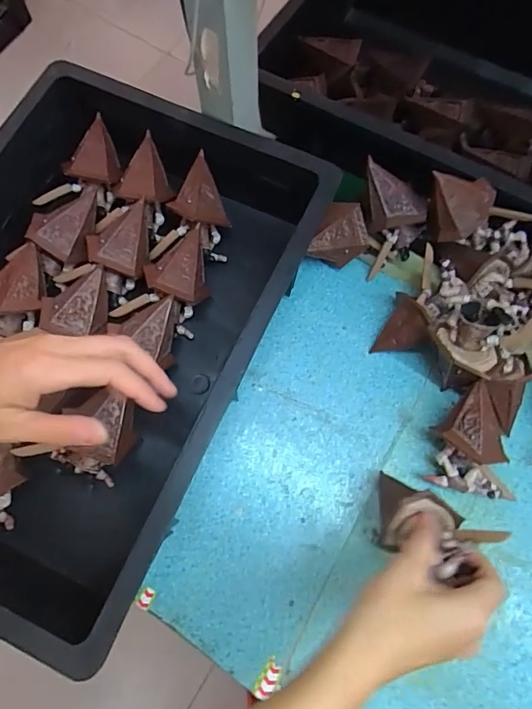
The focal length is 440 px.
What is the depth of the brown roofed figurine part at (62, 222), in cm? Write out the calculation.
Endpoints: (85, 187), (85, 261)
Physical span ≈ 7.4 cm
Apparent span = 261 - 187 = 74 px
Depth = focal length * physical span / apparent span = 440 * 7.4 / 74 = 44.0 cm
